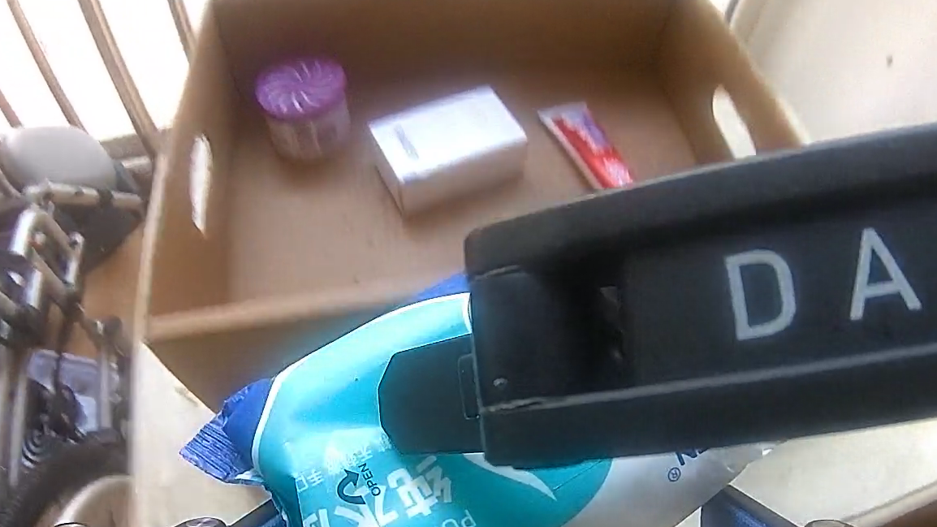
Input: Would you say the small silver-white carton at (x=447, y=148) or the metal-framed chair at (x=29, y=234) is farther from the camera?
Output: Given the small silver-white carton at (x=447, y=148) and the metal-framed chair at (x=29, y=234), the farther one from the lens is the metal-framed chair.
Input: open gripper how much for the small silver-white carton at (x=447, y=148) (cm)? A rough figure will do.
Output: From the image, the width of the small silver-white carton at (x=447, y=148) is estimated at 10cm.
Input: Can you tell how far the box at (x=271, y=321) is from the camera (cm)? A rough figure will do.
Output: From where the picture was taken, the box at (x=271, y=321) is about 24cm away.
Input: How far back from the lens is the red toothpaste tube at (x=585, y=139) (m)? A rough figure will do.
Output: The red toothpaste tube at (x=585, y=139) sits 0.42m from the camera.
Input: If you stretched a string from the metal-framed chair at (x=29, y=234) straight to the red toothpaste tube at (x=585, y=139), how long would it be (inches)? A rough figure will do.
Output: The red toothpaste tube at (x=585, y=139) lies at a distance from the metal-framed chair at (x=29, y=234) of about 23in.
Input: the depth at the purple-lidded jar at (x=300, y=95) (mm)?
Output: Measured from the camera, the purple-lidded jar at (x=300, y=95) is 379mm away.
